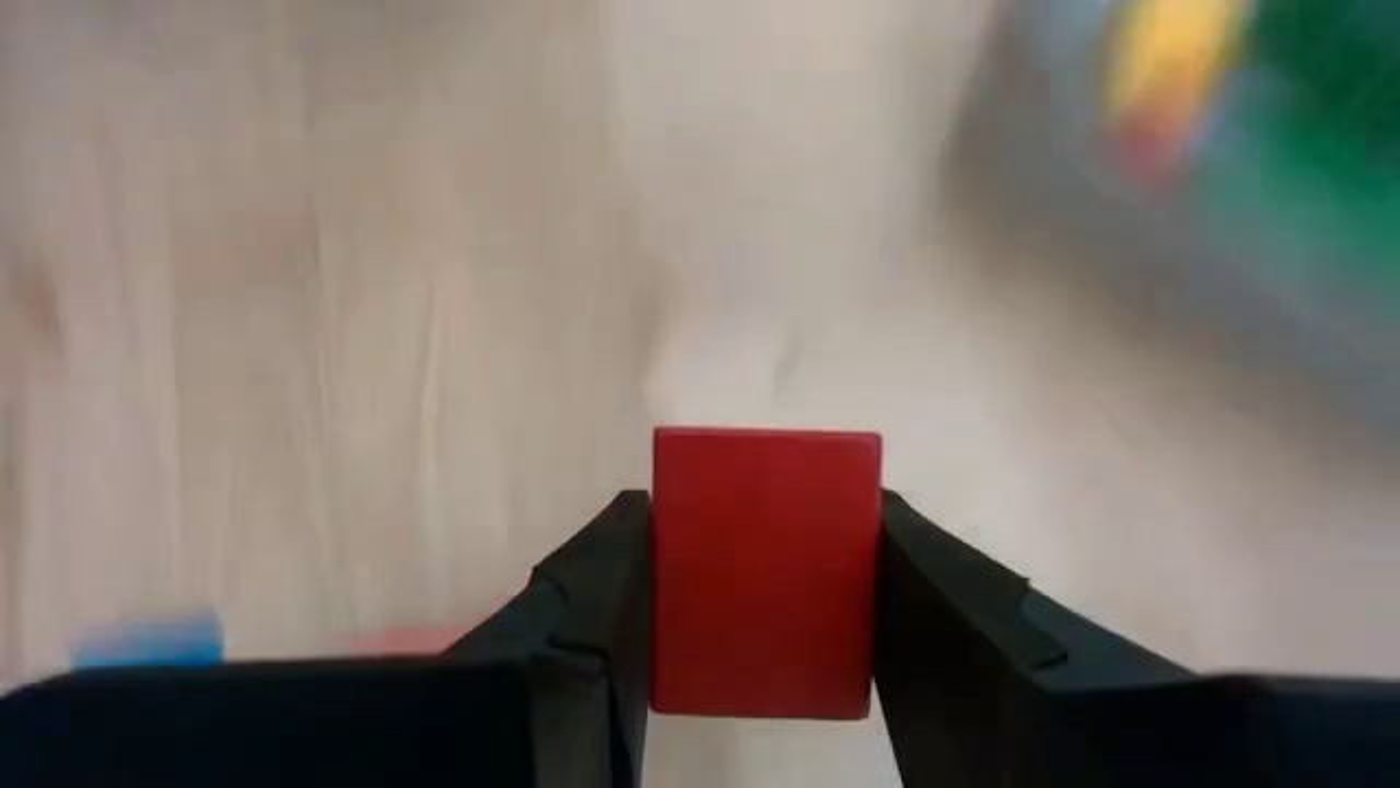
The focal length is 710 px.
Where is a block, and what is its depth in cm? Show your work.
Position in the image: (766, 493)
Endpoints: (760, 717), (768, 430)
Size in pixels = √((768 − 760)² + (717 − 430)²) = 287 px
True size ≈ 3.9 cm
Depth = focal length × true size / size in pixels = 710 × 3.9 / 287 = 9.6 cm
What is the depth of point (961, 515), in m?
0.192
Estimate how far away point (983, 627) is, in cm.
6.6
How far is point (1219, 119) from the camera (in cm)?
21.2
